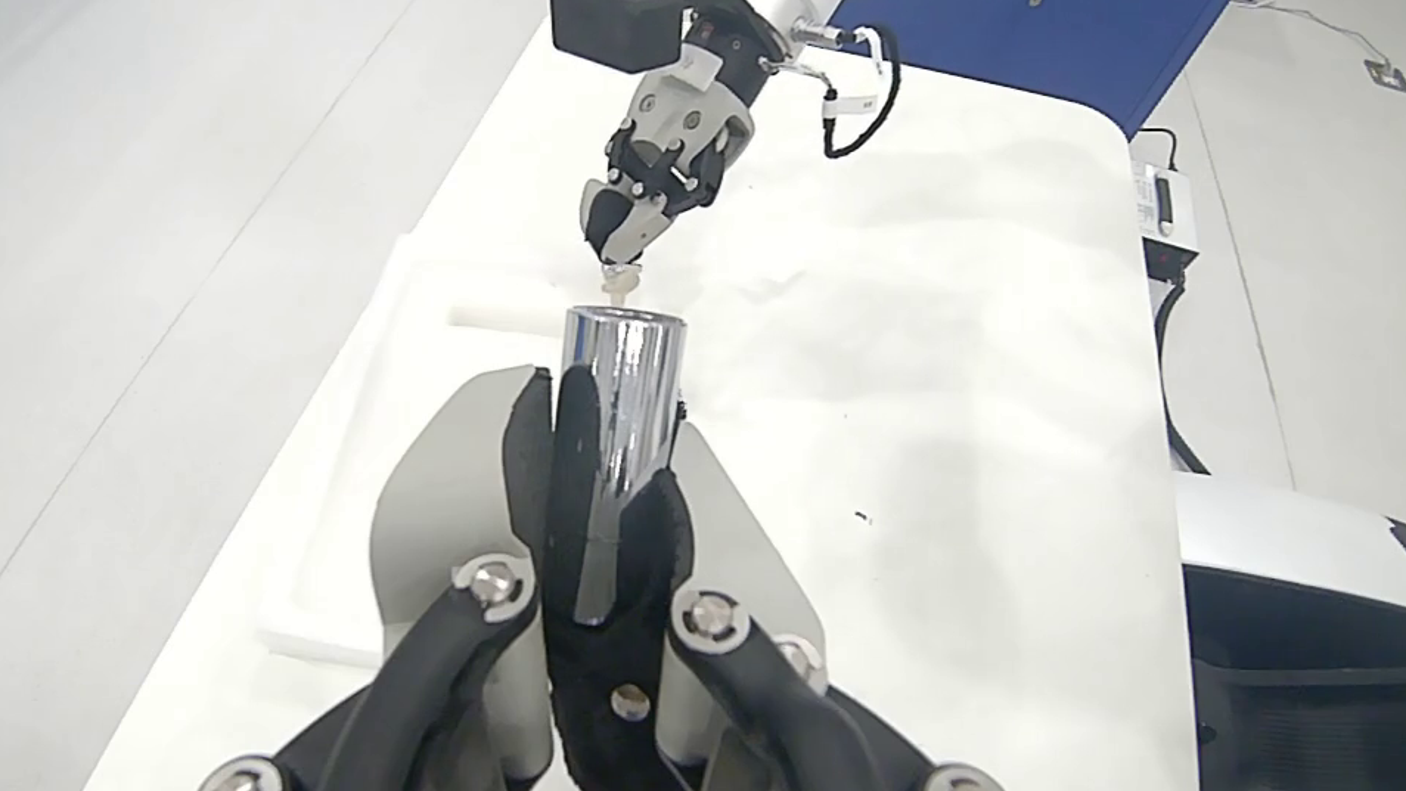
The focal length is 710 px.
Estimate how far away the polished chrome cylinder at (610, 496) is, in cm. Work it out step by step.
Physical size ≈ 5.2 cm
Endpoints: (599, 621), (627, 308)
Size in the image = sqrt((627 - 599)^2 + (621 - 308)^2) = 314 px
Depth = focal length * physical size / size in the image = 710 * 5.2 / 314 = 11.8 cm
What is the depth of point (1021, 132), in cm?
66.7
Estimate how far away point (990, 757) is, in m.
0.391
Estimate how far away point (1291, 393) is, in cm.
126.5
